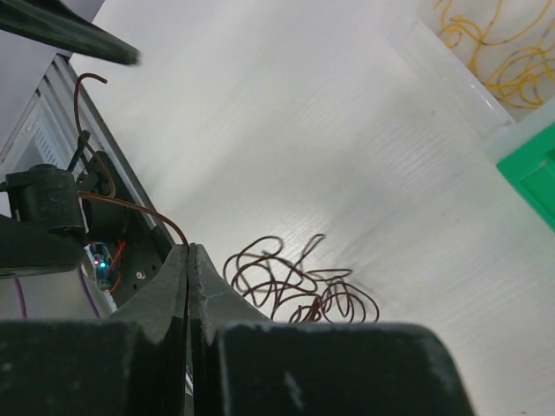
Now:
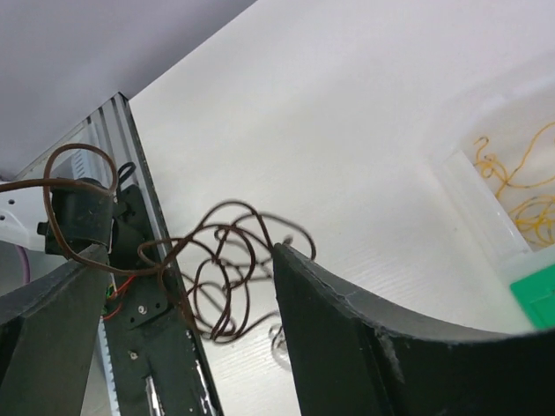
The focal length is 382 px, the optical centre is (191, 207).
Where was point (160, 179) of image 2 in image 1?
[122, 137]
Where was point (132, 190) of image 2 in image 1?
[99, 157]
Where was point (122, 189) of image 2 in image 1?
[88, 159]
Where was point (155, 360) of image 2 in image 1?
hidden
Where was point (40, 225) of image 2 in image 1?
moved
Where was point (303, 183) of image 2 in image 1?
[263, 103]
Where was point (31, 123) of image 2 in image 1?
out of view
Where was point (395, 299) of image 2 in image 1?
[382, 204]
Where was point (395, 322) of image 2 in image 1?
on the gripper
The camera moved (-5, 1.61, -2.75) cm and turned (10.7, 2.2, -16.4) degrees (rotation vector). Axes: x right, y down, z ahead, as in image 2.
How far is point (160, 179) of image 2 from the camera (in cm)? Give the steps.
Match in image 1: (122, 137)
Lens distortion: small
Corrected for the turn = (122, 137) rotated by (-10.7, -2.2, 16.4) degrees = (121, 190)
Disparity in x = 121 - 160 = -39 px
Pixels from centre = 121 - 191 = -70 px
Depth = (focal length * move right - pixels from centre * move ahead) / disparity = (382 * (-5) - (-70) * (-2.75)) / (-39) = (-1910 - 192.5) / (-39) = -2102.5 / (-39) = 53.9 cm
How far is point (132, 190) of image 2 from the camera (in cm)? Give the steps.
Match in image 1: (99, 157)
Lens distortion: small
Corrected for the turn = (99, 157) rotated by (-10.7, -2.2, 16.4) degrees = (93, 202)
Disparity in x = 93 - 132 = -39 px
Pixels from centre = 93 - 191 = -98 px
Depth = (focal length * move right - pixels from centre * move ahead) / disparity = (382 * (-5) - (-98) * (-2.75)) / (-39) = (-1910 - 269.5) / (-39) = -2179.5 / (-39) = 55.9 cm
